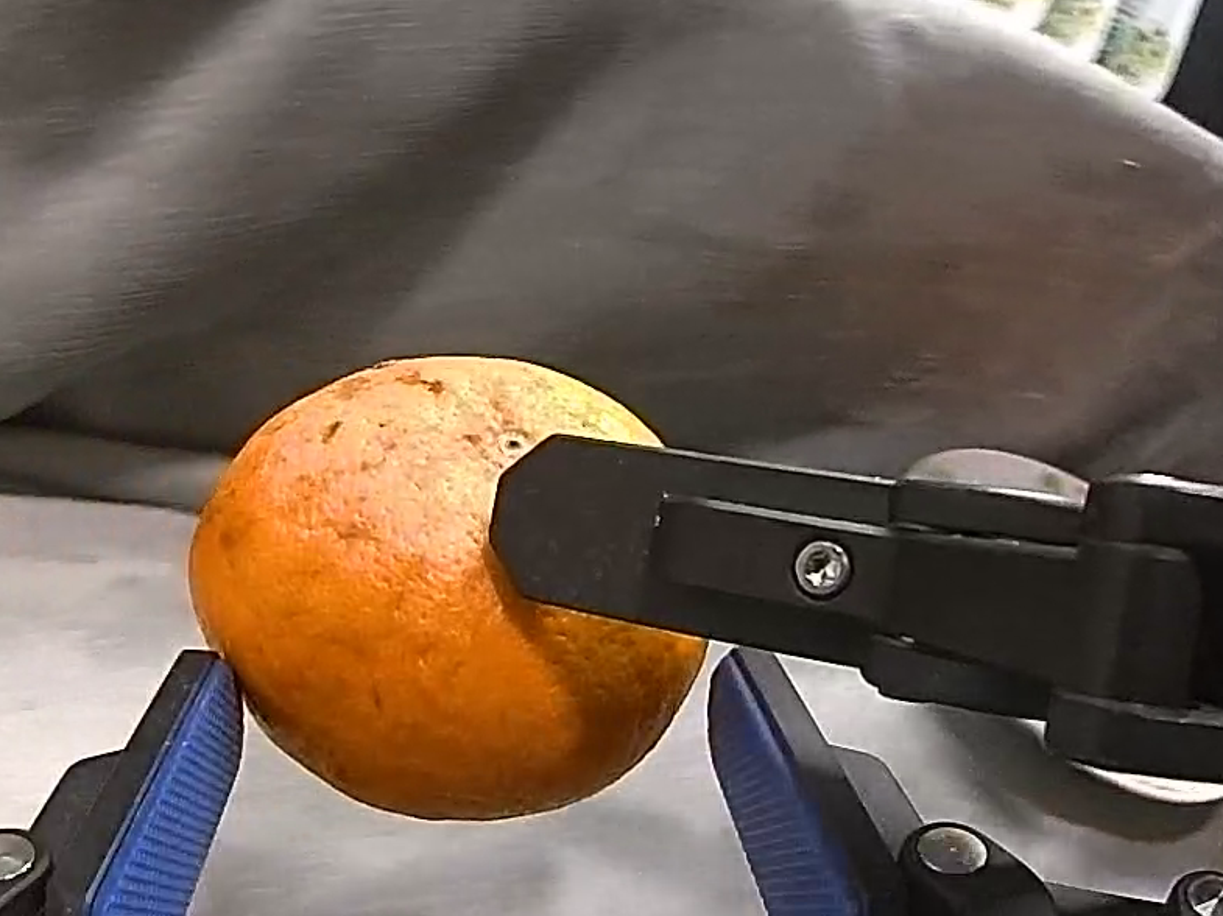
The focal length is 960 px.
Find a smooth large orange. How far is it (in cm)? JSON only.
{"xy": [360, 608], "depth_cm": 11.1}
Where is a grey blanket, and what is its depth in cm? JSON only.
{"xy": [187, 67], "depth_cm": 20.1}
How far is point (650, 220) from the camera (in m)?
0.258
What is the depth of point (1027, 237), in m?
0.300
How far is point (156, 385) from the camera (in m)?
0.263
